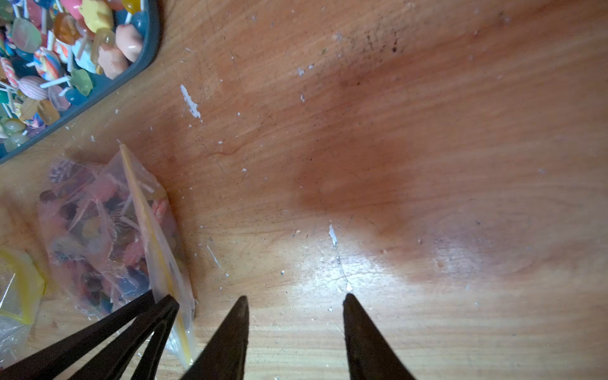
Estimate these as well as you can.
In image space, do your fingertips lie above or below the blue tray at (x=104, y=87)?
The fingertips appear below the blue tray at (x=104, y=87) in the photo.
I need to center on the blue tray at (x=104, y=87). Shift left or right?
The answer is left.
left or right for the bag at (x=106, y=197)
Left for the bag at (x=106, y=197).
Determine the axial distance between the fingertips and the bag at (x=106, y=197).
That'd be 10.7 centimetres.
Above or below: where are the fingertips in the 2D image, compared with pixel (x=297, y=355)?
The fingertips appear above pixel (x=297, y=355) in the 2D image.
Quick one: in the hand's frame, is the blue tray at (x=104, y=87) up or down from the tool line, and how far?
The gripper should go 7.6 centimetres up.
